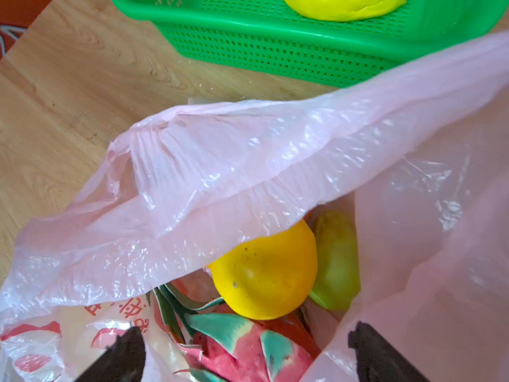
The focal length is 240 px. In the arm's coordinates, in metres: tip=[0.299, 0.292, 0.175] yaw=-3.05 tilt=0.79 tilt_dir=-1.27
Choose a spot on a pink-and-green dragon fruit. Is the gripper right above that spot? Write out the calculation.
Pink-and-green dragon fruit: pixel (241, 356)
Where the gripper would land: (267, 315)
Gap right in the image ≈ -0.019 m
Gap up in the image ≈ -0.026 m
Image right, in the arm's axes = (cos(yaw), sin(yaw)) = (cos(-3.05), sin(-3.05)) = (-0.996, -0.091)
Image up, in the arm's axes = (-sin(yaw), cos(yaw)) = (0.091, -0.996)
Move = gap right × image right + gap up × image up = -0.019 × (-0.996, -0.091) + (-0.026) × (0.091, -0.996) = (0.017, 0.028) m
Goal = tip + move = (0.299, 0.292) + (0.017, 0.028) = (0.316, 0.320) m
Length of the move = √(0.017² + 0.028²) = 0.033 m
Lined up (within 0.02 m)? 0.033 ≥ 0.02, so no
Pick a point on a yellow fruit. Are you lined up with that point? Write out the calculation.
Yellow fruit: pixel (265, 275)
Where the gripper would land: (267, 315)
Gap right in the image ≈ 0.001 m
Gap up in the image ≈ 0.023 m
Image right, in the arm's axes = (cos(yaw), sin(yaw)) = (cos(-3.05), sin(-3.05)) = (-0.996, -0.091)
Image up, in the arm's axes = (-sin(yaw), cos(yaw)) = (0.091, -0.996)
Move = gap right × image right + gap up × image up = 0.001 × (-0.996, -0.091) + 0.023 × (0.091, -0.996) = (0.001, -0.023) m
Goal = tip + move = (0.299, 0.292) + (0.001, -0.023) = (0.300, 0.269) m
Length of the move = √(0.001² + (-0.023)²) = 0.023 m
Lined up (within 0.02 m)? 0.023 ≥ 0.02, so no
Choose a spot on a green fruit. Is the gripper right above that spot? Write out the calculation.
Green fruit: pixel (337, 259)
Where the gripper would land: (267, 315)
Gap right in the image ≈ 0.051 m
Gap up in the image ≈ 0.033 m
Image right, in the arm's axes = (cos(yaw), sin(yaw)) = (cos(-3.05), sin(-3.05)) = (-0.996, -0.091)
Image up, in the arm's axes = (-sin(yaw), cos(yaw)) = (0.091, -0.996)
Move = gap right × image right + gap up × image up = 0.051 × (-0.996, -0.091) + 0.033 × (0.091, -0.996) = (-0.048, -0.038) m
Goal = tip + move = (0.299, 0.292) + (-0.048, -0.038) = (0.251, 0.254) m
Length of the move = √((-0.048)² + (-0.038)²) = 0.061 m
Lined up (within 0.02 m)? 0.061 ≥ 0.02, so no
